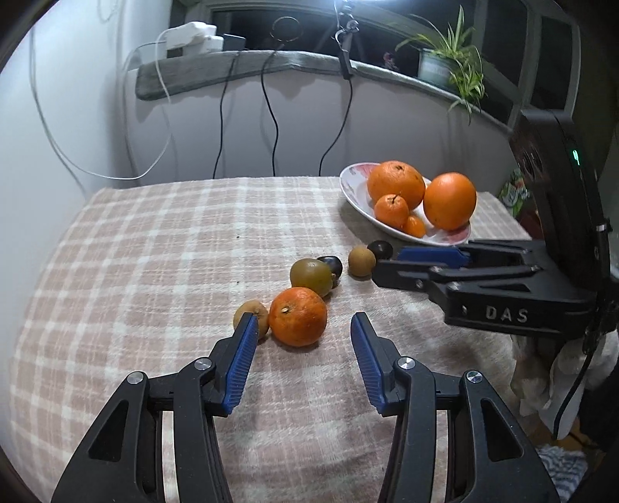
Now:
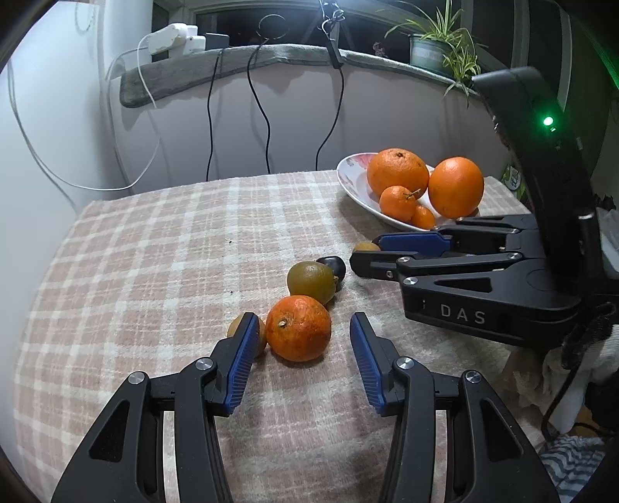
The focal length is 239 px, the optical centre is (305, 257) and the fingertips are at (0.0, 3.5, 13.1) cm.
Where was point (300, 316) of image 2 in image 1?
[301, 305]
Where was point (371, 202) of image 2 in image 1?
[369, 210]
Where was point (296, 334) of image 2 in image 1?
[296, 320]
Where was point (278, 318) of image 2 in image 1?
[281, 305]
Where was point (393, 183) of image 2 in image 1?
[389, 193]
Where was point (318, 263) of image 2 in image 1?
[319, 261]
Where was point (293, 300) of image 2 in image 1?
[295, 291]
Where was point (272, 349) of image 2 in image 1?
[273, 334]
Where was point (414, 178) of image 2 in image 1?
[411, 190]
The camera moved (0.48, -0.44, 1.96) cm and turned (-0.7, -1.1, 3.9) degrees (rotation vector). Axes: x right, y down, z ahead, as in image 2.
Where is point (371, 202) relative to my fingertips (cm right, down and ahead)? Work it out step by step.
Same point in image 1: (369, 210)
Lens distortion: small
Without the rotation = (369, 210) rotated by (0.7, 1.1, -3.9) degrees = (371, 202)
Parallax in x = 371 − 371 = 0 px, too small to triangulate
Depth by eye ≈ 25.6 cm
Right of the camera ≈ 7.5 cm
Down from the camera ≈ -6.1 cm
From the fingertips = (right, down, depth) − fingertips = (7.5, -6.1, 25.6) − (0.0, 3.5, 13.1) = (7.5, -9.6, 12.5) cm
Would the fingertips close on that exact spot? no
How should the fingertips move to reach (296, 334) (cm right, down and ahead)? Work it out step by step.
Same point in image 1: (296, 320)
Lens distortion: too large to triangulate
Depth by eye ≈ 12.0 cm
Right of the camera = (x − centre x) × depth / focal length = (296 − 305) × 12.0 / 239 = -0.5 cm
Down from the camera = (y − centre y) × depth / focal length = (334 − 257) × 12.0 / 239 = 3.9 cm
From the fingertips = (right, down, depth) − fingertips = (-0.5, 3.9, 12.0) − (0.0, 3.5, 13.1) = (-0.5, 0.4, -1.1) cm
Would the fingertips close on that exact spot? yes
